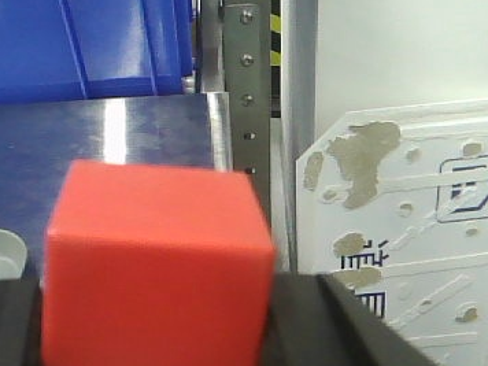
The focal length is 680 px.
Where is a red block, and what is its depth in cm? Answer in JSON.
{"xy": [158, 277], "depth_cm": 9.5}
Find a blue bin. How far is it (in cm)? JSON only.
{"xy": [73, 4], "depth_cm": 56.4}
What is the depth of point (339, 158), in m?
0.855
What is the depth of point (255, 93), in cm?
72.7
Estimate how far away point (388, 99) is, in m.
0.839
